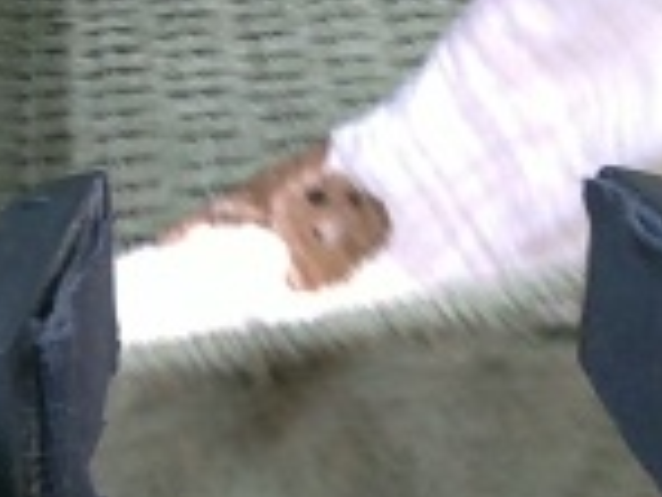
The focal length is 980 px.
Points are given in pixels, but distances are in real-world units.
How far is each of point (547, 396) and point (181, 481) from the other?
7.1 cm

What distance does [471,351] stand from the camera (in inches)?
6.48

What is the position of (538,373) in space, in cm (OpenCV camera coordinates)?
(3.6, 2.2, 17.7)

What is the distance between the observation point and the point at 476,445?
19.9 centimetres

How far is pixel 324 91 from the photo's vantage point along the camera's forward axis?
325 mm

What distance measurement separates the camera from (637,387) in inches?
3.70

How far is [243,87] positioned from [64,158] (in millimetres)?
64

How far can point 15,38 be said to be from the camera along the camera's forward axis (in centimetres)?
33.5

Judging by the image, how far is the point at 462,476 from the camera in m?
0.213

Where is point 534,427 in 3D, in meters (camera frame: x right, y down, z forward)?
(0.040, 0.035, 0.198)

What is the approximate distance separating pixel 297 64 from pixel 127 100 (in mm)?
59

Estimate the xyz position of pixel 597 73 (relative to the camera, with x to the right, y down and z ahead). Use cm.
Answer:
(4.7, -3.1, 17.5)

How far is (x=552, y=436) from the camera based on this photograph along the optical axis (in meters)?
0.205

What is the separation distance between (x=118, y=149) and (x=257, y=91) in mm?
51

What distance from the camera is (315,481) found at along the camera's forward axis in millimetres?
199

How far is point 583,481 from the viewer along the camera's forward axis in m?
0.230
